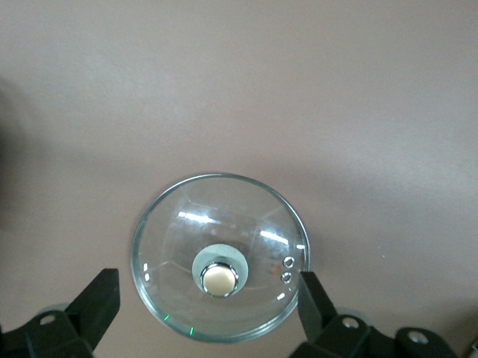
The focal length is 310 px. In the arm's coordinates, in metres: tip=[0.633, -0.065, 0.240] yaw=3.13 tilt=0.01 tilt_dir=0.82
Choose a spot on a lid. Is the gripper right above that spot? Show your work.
Lid: at (211, 217)
Where the gripper would land: (222, 201)
Gap right in the image ≈ -0.015 m
Gap up in the image ≈ -0.021 m
Image right, in the arm's axes = (cos(yaw), sin(yaw)) = (cos(3.13), sin(3.13)) = (-1.000, 0.012)
Image up, in the arm's axes = (-sin(yaw), cos(yaw)) = (-0.012, -1.000)
Move = gap right × image right + gap up × image up = -0.015 × (-1.000, 0.012) + (-0.021) × (-0.012, -1.000) = (0.015, 0.021) m
Goal = tip + move = (0.633, -0.065) + (0.015, 0.021) = (0.648, -0.044) m
Distance to move = √(0.015² + 0.021²) = 0.026 m
Lined up (within 0.02 m)? 0.026 ≥ 0.02, so no
